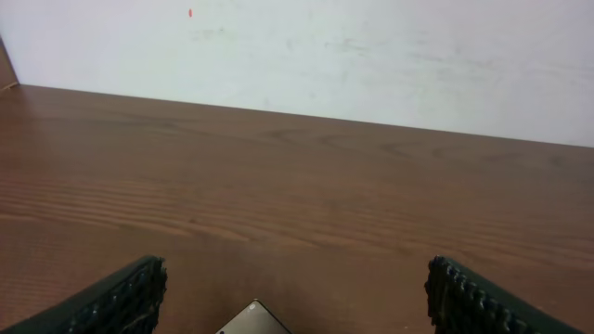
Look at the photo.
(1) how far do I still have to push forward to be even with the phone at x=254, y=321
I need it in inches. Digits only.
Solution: 3.5
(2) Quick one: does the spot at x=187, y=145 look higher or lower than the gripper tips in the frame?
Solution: Higher
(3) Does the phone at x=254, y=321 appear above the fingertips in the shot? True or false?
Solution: False
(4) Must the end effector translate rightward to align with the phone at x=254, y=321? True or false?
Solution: False
